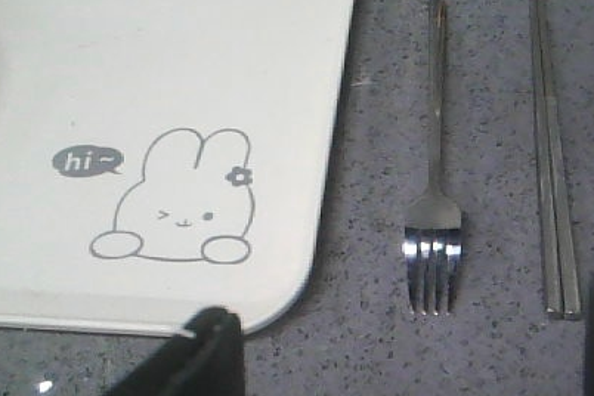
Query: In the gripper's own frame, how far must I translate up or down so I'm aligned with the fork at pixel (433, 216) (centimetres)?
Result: You'd move 6.5 cm down.
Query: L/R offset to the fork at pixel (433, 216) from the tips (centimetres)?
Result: About 0.8 cm right.
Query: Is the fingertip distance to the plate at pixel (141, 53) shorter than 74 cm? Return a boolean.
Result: True
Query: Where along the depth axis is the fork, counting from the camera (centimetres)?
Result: Roughly 31.6 cm from the viewpoint.
